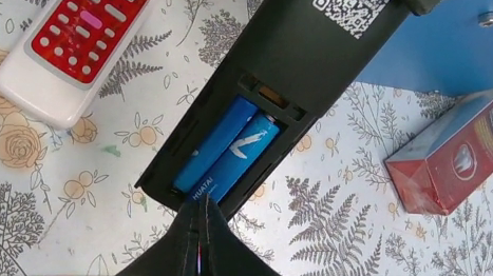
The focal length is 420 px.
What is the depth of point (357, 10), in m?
0.12
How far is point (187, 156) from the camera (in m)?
0.15
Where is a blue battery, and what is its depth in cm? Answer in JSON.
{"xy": [240, 113], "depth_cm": 13.6}
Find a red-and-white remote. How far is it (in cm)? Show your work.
Position in the image: (57, 66)
Endpoints: (47, 4), (118, 57)
Size in pixels = sqrt((118 - 47)^2 + (57 - 4)^2) = 89 px
Real size: about 5.2 cm
Distance = focal length * real size / size in pixels = 420 * 5.2 / 89 = 24.5 cm
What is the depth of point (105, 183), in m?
0.27
